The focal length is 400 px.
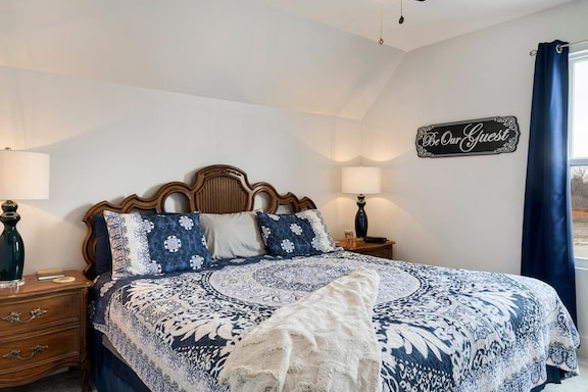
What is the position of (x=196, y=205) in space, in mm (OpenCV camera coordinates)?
(-799, 80, 3246)

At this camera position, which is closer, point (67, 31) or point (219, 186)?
point (67, 31)

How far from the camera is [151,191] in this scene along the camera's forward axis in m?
3.10

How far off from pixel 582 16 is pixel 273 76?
2417 millimetres

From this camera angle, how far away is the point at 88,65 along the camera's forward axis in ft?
9.08

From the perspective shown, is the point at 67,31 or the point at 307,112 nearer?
the point at 67,31

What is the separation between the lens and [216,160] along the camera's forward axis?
11.3 feet

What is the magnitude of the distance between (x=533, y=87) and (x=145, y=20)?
2930mm

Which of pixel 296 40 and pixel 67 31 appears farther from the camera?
pixel 296 40

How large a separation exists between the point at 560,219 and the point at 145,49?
3286mm

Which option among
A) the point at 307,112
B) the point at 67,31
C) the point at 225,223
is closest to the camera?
the point at 67,31

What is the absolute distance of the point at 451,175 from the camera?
147 inches

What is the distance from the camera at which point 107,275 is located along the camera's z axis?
2.50 meters

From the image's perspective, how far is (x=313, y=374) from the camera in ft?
3.63

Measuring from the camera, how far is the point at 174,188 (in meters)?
3.14

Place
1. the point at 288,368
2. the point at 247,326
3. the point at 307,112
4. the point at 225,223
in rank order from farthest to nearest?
the point at 307,112 > the point at 225,223 > the point at 247,326 > the point at 288,368

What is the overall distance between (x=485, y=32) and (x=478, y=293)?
2.54 m

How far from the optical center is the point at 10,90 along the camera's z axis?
2538 mm

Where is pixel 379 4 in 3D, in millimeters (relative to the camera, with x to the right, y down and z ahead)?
(624, -1402, 2912)

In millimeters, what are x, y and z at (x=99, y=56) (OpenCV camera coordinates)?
(-1347, -965, 2750)

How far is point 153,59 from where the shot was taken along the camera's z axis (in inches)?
116

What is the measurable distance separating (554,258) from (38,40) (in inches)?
152

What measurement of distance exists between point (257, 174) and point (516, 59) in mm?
2409
